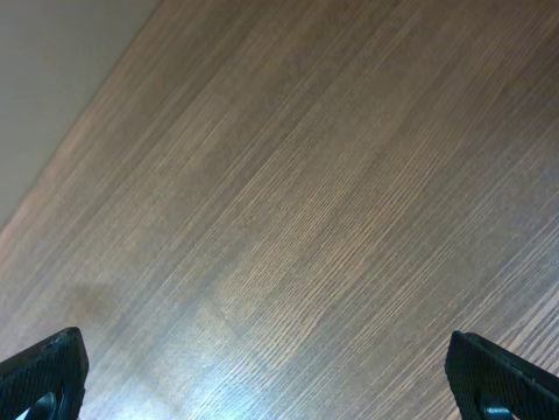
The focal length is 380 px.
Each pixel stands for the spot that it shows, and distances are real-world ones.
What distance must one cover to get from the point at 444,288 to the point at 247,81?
28.1cm

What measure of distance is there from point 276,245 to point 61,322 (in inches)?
10.76

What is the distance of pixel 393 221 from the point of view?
331 millimetres

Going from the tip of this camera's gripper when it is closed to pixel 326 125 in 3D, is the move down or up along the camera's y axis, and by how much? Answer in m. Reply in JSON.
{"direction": "up", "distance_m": 0.116}

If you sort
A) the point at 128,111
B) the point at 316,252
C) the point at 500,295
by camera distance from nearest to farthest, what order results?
1. the point at 500,295
2. the point at 316,252
3. the point at 128,111

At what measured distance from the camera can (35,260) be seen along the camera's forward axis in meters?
0.457

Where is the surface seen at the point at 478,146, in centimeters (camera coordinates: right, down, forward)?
(16.8, -5.4, 31.9)

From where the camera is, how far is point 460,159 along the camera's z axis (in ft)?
1.055

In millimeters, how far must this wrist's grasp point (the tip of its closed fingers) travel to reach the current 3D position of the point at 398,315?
248

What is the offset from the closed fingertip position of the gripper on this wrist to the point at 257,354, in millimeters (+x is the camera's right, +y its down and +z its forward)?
(-19, 98, 253)

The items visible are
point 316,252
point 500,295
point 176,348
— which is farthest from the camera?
point 176,348

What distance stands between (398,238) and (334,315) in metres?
0.087

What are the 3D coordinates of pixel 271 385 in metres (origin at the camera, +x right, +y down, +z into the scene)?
(-0.007, 0.157, 0.339)

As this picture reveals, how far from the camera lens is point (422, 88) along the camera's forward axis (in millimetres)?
343

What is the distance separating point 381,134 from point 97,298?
0.347 m

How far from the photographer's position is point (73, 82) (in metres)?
0.449

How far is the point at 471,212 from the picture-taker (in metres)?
0.312

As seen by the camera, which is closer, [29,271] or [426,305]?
[426,305]

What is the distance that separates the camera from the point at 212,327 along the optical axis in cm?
36.7

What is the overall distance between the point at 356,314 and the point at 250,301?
0.099 m

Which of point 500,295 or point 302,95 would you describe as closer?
point 500,295

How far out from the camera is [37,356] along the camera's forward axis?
0.075 metres

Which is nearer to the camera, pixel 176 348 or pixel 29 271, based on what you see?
pixel 176 348

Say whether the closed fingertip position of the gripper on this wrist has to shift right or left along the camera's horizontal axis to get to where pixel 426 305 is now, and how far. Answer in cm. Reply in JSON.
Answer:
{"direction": "right", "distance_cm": 12.2}

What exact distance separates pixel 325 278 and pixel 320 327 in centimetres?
4.3

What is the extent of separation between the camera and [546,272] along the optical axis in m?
0.287

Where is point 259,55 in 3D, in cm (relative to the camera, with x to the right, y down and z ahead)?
(-2.2, -16.6, 40.6)
